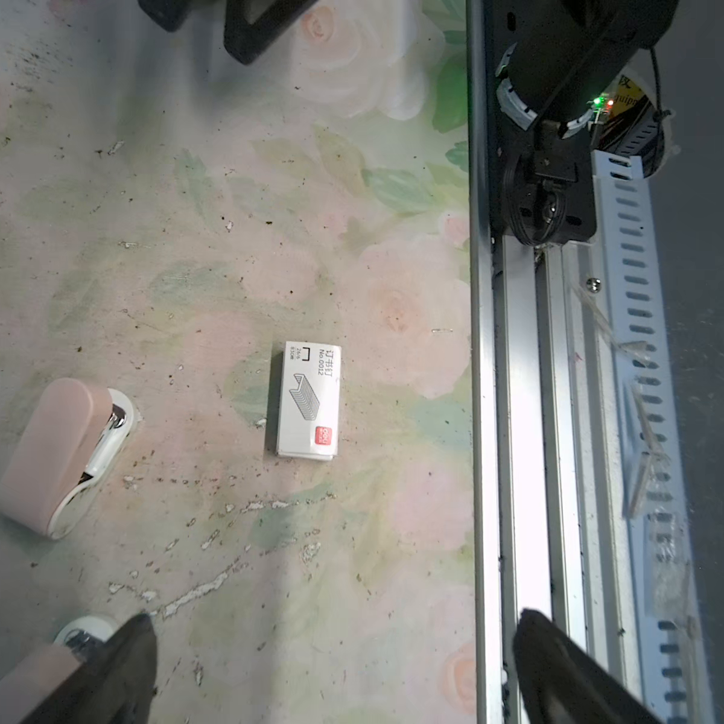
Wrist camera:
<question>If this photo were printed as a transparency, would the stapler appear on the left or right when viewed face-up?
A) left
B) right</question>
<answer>A) left</answer>
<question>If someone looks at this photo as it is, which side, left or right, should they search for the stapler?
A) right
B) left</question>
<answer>B) left</answer>
